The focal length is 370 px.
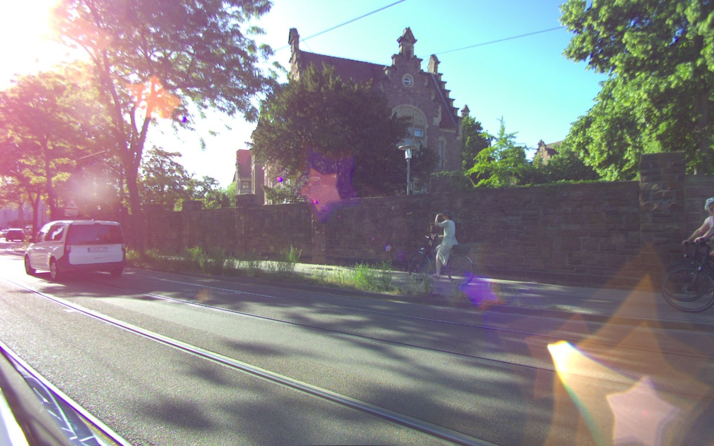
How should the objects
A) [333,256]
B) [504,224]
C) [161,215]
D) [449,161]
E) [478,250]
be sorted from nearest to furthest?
[478,250] → [504,224] → [333,256] → [161,215] → [449,161]

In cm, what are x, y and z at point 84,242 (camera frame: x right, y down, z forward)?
(-733, 56, 1018)

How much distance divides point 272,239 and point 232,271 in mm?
4118

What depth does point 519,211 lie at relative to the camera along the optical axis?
925 cm

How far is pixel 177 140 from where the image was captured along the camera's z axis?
66.2ft

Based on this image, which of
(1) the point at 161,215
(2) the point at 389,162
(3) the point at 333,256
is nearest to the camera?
(3) the point at 333,256

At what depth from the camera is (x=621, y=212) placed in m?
7.99

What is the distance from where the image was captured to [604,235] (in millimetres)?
8125

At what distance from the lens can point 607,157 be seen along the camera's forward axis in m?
14.4

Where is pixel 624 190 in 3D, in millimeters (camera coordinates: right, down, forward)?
(5855, -649, 7942)

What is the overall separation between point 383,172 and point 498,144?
30.0 metres

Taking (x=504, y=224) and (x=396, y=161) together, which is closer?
(x=504, y=224)

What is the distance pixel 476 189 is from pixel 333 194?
5256mm

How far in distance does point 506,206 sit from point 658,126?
11899 mm

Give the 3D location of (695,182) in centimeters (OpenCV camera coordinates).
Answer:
(672, -75, 725)

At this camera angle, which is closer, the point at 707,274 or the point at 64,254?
the point at 707,274

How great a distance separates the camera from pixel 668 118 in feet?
49.0

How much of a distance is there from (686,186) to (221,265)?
11466 millimetres

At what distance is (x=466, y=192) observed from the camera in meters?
10.1

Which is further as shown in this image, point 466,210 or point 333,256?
point 333,256

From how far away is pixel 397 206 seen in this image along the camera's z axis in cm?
1146

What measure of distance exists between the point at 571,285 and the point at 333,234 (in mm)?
7385

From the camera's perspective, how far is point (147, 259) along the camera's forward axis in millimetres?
15227
